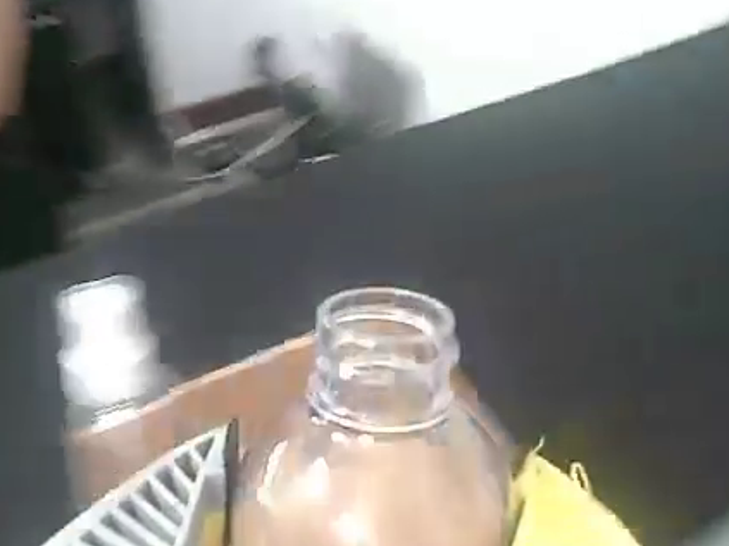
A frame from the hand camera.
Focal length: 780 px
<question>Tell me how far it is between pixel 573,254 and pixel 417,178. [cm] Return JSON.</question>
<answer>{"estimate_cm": 12.2}</answer>
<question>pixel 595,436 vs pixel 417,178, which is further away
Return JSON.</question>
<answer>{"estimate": "pixel 417,178"}</answer>
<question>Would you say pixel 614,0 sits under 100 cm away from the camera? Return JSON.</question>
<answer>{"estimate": true}</answer>
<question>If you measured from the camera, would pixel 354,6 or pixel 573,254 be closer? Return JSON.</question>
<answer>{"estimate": "pixel 573,254"}</answer>
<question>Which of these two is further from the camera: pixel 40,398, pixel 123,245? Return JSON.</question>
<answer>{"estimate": "pixel 123,245"}</answer>
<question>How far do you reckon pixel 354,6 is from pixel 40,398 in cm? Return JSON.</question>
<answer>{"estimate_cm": 102.9}</answer>
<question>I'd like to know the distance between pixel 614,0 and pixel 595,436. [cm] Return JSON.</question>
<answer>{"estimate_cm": 59.0}</answer>
